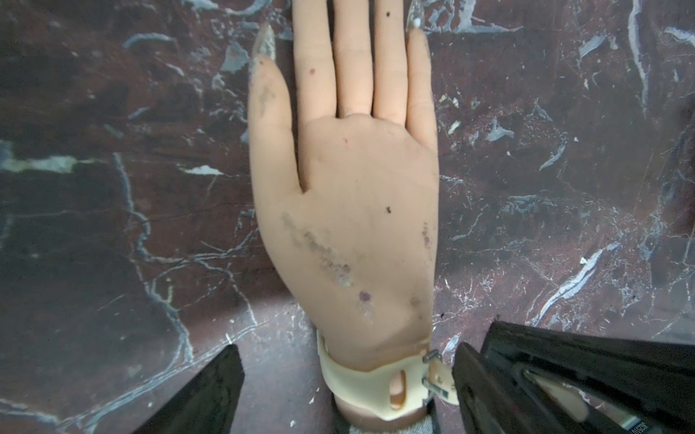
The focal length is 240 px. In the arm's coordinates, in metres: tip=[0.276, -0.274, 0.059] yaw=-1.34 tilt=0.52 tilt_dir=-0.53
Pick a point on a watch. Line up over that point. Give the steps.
Watch: at (375, 384)
Spot straight below the gripper: (345, 352)
Error right in the picture ≈ 0.012 m
Error up in the picture ≈ -0.015 m
Picture right, in the arm's axes = (cos(yaw), sin(yaw)) = (cos(-1.34), sin(-1.34)) = (0.229, -0.973)
Picture up, in the arm's axes = (-sin(yaw), cos(yaw)) = (0.973, 0.229)
Move = error right * picture right + error up * picture up = 0.012 * (0.229, -0.973) + (-0.015) * (0.973, 0.229) = (-0.012, -0.015) m
New position = tip + move = (0.276, -0.274) + (-0.012, -0.015) = (0.264, -0.289) m
Length of the move = sqrt((-0.012)^2 + (-0.015)^2) = 0.019 m
Lined up before the move (within 0.02 m)? 0.019 < 0.02, so yes
